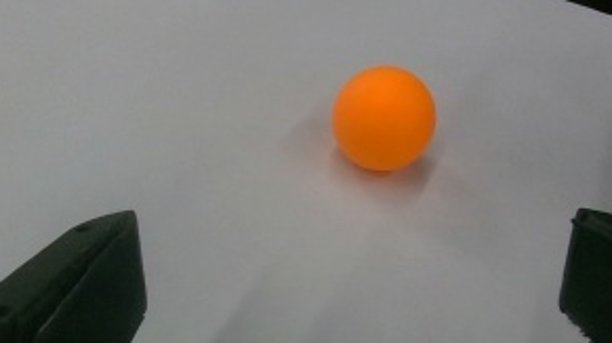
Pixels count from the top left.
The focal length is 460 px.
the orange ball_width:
3.8 cm
